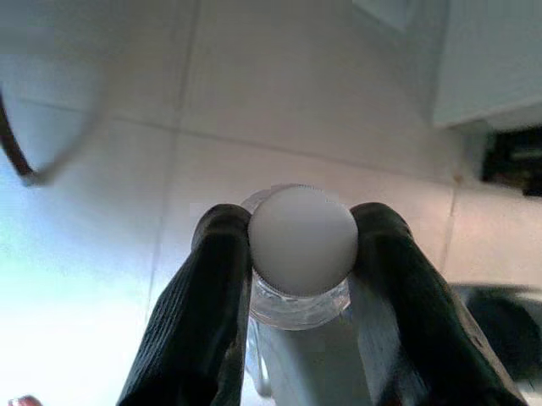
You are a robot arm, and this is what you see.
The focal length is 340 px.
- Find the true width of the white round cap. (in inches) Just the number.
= 1.0
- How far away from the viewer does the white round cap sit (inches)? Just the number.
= 3.3
